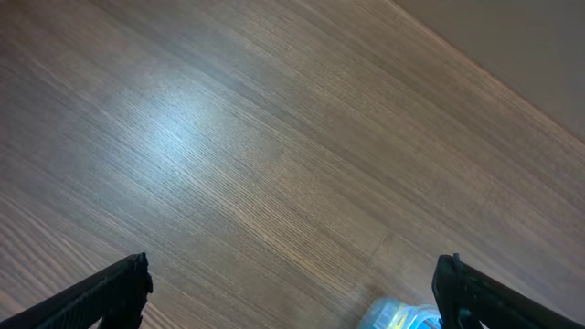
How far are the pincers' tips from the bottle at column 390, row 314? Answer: 31.1 cm.
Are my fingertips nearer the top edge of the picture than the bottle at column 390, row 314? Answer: Yes.
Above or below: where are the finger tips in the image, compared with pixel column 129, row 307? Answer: Above.
